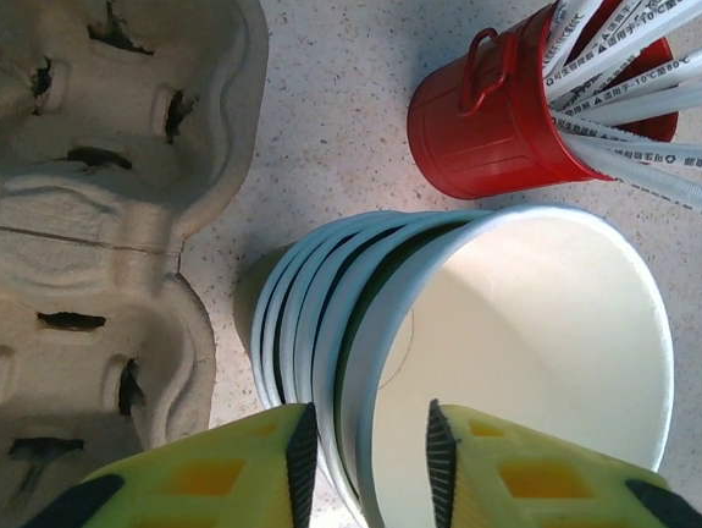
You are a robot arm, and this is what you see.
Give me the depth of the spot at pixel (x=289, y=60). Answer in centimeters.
Approx. 27.1 cm
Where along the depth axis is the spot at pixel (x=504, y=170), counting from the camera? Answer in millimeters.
Approx. 250 mm
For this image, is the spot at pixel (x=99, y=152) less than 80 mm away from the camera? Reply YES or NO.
NO
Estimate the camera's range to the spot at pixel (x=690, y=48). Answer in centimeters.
Approx. 42.2 cm
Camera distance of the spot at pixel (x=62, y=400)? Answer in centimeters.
Approx. 18.0 cm
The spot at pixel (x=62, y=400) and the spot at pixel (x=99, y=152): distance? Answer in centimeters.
Approx. 9.3 cm
